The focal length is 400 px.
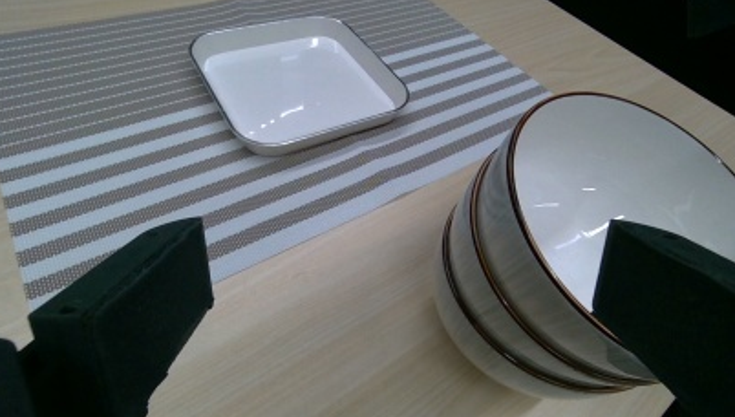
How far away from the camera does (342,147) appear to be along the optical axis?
12.27 inches

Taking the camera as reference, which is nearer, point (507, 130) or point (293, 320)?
point (293, 320)

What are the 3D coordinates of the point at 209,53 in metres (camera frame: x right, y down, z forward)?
(-0.139, -0.136, 0.347)

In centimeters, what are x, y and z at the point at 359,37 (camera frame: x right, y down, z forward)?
(-0.8, -16.2, 37.8)

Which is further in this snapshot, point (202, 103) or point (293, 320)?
point (202, 103)

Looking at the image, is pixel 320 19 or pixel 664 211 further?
pixel 320 19

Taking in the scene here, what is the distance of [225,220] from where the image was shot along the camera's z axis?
0.26m

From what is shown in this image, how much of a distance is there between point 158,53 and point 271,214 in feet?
0.67

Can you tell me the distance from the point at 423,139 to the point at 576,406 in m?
0.21

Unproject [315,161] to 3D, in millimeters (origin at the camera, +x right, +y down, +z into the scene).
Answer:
(-39, -35, 299)

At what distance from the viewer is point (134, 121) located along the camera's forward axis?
0.29 m

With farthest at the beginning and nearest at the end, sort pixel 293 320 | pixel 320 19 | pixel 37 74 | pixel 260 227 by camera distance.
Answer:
1. pixel 320 19
2. pixel 37 74
3. pixel 260 227
4. pixel 293 320

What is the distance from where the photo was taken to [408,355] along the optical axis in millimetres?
222

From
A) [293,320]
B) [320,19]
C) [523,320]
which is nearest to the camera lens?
[523,320]

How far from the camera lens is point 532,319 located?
139 millimetres

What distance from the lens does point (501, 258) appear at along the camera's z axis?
0.471 ft

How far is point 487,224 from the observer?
0.495ft

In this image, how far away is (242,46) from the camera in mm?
364

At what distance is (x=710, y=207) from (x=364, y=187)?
0.633 ft

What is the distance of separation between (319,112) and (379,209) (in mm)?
106

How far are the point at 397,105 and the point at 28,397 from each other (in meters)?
0.33

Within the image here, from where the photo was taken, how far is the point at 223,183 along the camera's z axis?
27.3 centimetres

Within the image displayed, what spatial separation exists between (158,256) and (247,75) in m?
0.31
